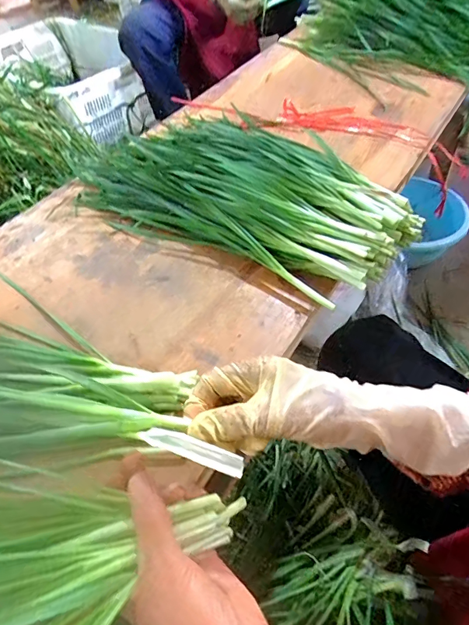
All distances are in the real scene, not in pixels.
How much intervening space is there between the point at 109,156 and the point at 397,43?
0.64 m

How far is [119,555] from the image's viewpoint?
9.15 inches

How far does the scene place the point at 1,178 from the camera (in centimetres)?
81.4

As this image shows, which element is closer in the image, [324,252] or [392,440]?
[392,440]

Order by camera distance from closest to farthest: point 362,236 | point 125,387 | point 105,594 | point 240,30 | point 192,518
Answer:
point 105,594 < point 192,518 < point 125,387 < point 362,236 < point 240,30

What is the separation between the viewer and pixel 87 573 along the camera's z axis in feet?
0.75

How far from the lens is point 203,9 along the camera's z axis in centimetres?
127.4

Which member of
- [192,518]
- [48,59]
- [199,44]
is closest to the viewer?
[192,518]

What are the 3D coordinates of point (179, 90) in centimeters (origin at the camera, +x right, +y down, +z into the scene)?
(-17.6, -71.1, 129.4)

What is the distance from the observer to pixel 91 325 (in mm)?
446

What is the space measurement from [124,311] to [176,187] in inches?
7.50

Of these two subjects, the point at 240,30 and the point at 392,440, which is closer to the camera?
the point at 392,440

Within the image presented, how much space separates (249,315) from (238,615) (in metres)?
0.27

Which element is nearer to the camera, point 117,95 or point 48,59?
point 117,95

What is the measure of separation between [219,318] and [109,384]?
13.6 centimetres

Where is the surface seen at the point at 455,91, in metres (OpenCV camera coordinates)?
(0.391, -0.392, 0.717)

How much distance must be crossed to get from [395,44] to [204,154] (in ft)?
1.88

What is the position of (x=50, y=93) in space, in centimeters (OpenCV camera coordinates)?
(-51.9, -61.8, 114.2)

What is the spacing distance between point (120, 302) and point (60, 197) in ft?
0.86

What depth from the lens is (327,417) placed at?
24.4cm

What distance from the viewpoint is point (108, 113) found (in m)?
1.30

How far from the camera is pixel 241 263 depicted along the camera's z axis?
1.579 feet

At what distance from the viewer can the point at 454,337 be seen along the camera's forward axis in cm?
91.7
